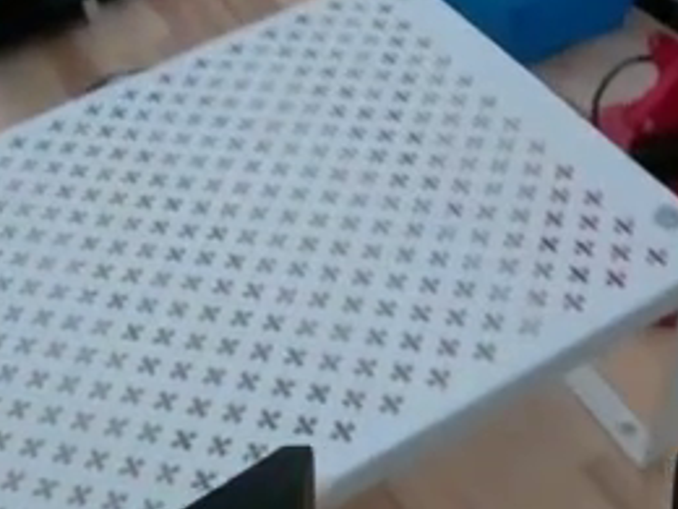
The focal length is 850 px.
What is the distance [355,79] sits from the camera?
13.74 inches

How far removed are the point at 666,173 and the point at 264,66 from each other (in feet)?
0.675

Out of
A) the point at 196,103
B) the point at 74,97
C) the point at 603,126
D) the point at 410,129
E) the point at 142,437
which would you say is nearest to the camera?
the point at 142,437

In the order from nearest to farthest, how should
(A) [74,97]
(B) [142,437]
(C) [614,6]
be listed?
(B) [142,437], (C) [614,6], (A) [74,97]

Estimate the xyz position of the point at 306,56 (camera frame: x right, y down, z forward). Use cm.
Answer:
(-1.2, -8.2, 36.5)

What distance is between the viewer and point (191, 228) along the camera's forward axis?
30.8 centimetres

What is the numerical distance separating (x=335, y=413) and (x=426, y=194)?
92 mm

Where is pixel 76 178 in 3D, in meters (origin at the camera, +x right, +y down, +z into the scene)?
(-0.099, -0.028, 0.338)

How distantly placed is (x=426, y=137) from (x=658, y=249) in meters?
0.098

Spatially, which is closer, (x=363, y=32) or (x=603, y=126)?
(x=363, y=32)

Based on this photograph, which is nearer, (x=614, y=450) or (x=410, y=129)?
(x=410, y=129)

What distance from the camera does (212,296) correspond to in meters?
0.285

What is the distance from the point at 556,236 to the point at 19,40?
0.530 meters

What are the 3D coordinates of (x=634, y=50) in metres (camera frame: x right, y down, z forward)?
(0.195, -0.133, 0.556)

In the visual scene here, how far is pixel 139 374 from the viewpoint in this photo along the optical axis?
10.54 inches

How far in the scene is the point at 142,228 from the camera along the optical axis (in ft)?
1.025

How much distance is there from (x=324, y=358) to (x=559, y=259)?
0.266ft

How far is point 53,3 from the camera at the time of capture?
669 millimetres

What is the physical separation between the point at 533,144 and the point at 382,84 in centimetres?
7.1

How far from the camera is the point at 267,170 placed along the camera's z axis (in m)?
0.322

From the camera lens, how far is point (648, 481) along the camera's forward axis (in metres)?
0.353

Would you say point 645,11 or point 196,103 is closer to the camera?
point 196,103

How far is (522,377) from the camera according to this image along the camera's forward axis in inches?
9.54
